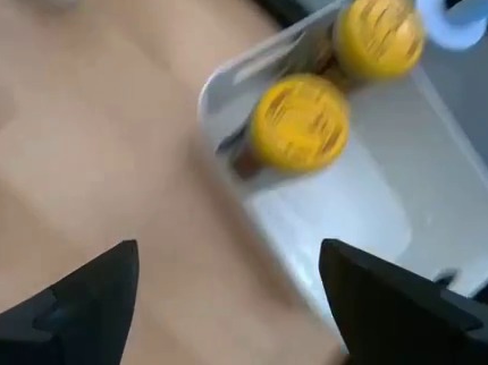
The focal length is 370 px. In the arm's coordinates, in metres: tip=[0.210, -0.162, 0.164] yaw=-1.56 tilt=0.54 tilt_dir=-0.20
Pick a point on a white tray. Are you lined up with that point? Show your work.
White tray: pixel (400, 206)
Going straight down, the gripper lands at: (180, 256)
Offset right in the image ≈ 0.181 m
Offset up in the image ≈ 0.041 m
Image right, in the arm's axes = (cos(yaw), sin(yaw)) = (cos(-1.56), sin(-1.56)) = (0.011, -1.000)
Image up, in the arm's axes = (-sin(yaw), cos(yaw)) = (1.000, 0.011)
Move = offset right × image right + offset up × image up = 0.181 × (0.011, -1.000) + 0.041 × (1.000, 0.011) = (0.043, -0.181) m
Target = tip + move = (0.210, -0.162) + (0.043, -0.181) = (0.253, -0.343) m
Length of the move = √(0.043² + (-0.181)²) = 0.186 m
Lined up (within 0.02 m)? 0.186 ≥ 0.02, so no
